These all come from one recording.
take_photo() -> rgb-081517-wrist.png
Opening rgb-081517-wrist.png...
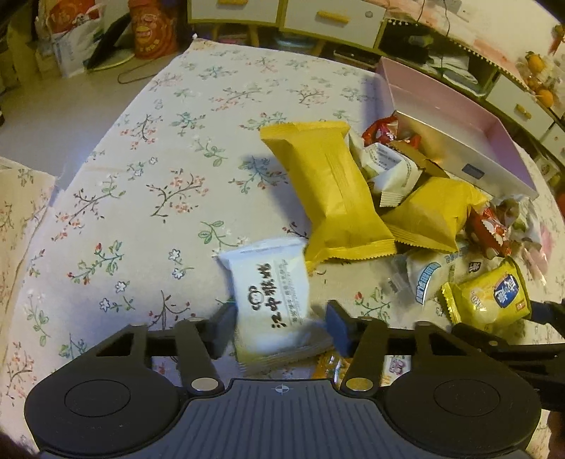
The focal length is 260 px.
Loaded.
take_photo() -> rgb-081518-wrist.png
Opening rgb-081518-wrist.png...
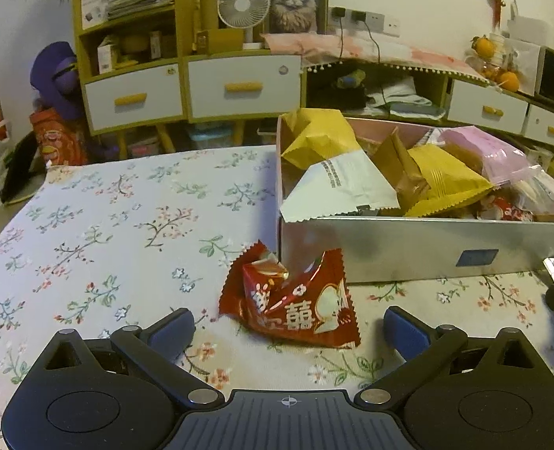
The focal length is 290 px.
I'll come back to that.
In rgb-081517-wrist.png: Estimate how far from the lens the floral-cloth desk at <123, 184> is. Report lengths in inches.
approximately 7.8 in
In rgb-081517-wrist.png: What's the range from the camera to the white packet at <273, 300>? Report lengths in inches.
approximately 6.1 in
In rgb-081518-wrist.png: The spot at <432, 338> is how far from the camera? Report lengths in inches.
approximately 3.4 in
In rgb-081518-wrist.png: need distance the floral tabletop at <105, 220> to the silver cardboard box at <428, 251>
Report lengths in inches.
approximately 9.9 in
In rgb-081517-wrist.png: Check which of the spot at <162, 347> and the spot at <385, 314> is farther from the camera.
the spot at <385, 314>
